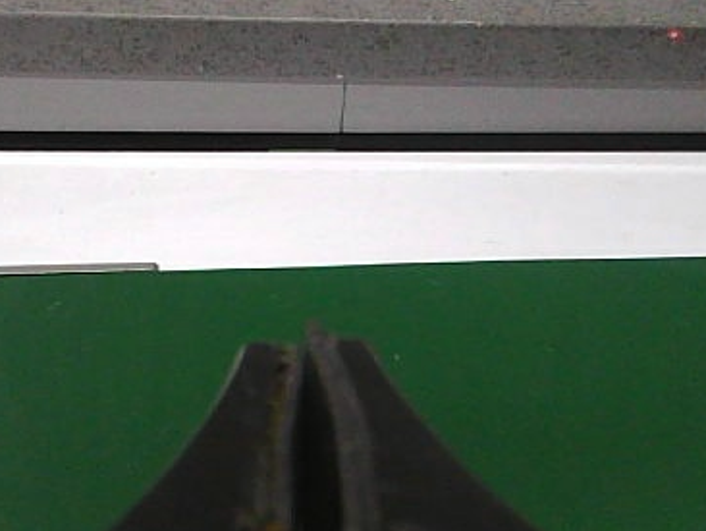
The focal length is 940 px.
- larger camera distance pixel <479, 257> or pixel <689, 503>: Pixel <479, 257>
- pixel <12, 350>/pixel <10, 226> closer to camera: Pixel <12, 350>
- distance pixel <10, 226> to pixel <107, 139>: 9.8 cm
